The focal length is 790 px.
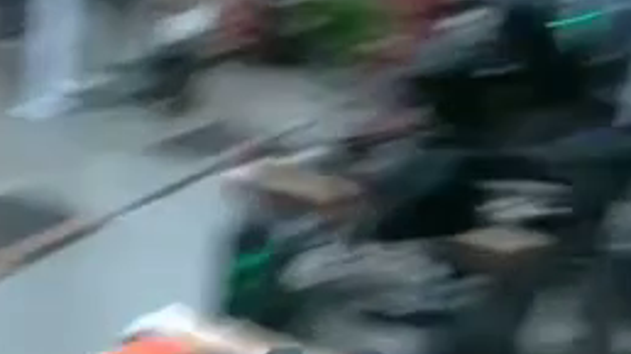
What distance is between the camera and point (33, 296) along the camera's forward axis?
110.12 inches

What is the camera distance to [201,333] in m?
0.93

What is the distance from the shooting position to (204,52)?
5.73 m

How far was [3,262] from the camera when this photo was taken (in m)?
3.03

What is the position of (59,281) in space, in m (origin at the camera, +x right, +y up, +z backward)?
(-0.991, -0.406, -2.985)

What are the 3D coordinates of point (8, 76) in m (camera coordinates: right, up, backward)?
(-2.281, 0.741, -5.816)

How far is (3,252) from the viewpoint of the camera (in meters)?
3.13

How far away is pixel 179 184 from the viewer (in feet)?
14.93

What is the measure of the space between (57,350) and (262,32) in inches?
140.28

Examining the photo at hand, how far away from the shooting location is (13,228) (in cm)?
337.3

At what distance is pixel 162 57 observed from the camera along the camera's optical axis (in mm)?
5742

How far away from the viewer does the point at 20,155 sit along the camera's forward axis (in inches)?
173.82

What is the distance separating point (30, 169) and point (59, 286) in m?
1.46

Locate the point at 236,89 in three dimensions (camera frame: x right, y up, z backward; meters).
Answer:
(-0.601, 0.645, -5.949)

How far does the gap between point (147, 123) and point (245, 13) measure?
1.04 meters
